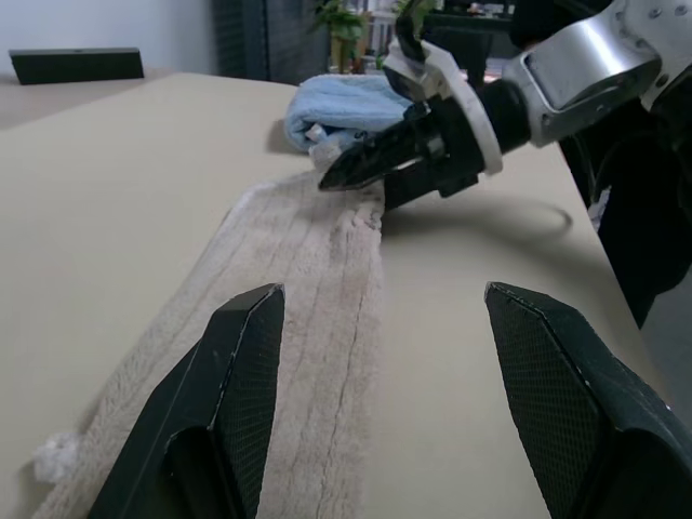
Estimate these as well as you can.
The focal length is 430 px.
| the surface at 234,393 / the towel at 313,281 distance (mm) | 167 |
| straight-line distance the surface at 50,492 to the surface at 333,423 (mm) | 96 |
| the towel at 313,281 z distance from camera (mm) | 233 |
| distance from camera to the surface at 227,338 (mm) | 73 |
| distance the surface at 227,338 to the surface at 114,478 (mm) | 25 |
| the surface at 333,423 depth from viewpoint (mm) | 163 |
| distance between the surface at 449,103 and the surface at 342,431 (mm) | 204 |
